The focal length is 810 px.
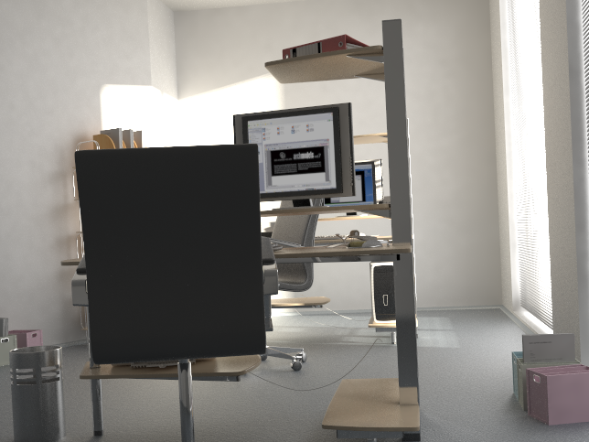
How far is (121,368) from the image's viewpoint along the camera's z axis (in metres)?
3.29

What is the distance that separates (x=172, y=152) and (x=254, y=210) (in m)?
0.27

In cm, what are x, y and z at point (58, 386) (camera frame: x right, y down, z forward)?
(-97, 68, 331)

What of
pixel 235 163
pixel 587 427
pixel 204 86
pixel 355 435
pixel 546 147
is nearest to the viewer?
pixel 235 163

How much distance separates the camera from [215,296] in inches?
89.1

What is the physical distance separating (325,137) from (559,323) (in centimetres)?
203

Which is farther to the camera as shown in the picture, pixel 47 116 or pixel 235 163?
pixel 47 116

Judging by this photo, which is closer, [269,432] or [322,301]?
[269,432]

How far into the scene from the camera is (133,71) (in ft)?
23.0

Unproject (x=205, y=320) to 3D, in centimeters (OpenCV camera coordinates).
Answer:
(-25, 28, 226)

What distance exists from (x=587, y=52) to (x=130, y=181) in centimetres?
255

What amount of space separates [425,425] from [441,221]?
14.8 ft

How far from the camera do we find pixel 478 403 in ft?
11.7

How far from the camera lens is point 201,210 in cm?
222

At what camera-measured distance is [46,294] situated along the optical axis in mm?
6139

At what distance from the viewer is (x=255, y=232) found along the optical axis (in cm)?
225

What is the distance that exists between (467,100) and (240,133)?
15.0ft

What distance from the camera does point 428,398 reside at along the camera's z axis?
12.2 feet

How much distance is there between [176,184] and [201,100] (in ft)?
19.2

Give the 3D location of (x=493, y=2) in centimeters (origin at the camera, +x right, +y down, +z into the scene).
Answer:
(175, -192, 719)

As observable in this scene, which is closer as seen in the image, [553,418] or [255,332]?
[255,332]

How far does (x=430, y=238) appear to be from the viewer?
7.60m

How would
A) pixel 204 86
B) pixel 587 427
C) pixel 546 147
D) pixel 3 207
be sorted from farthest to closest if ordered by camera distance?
1. pixel 204 86
2. pixel 3 207
3. pixel 546 147
4. pixel 587 427
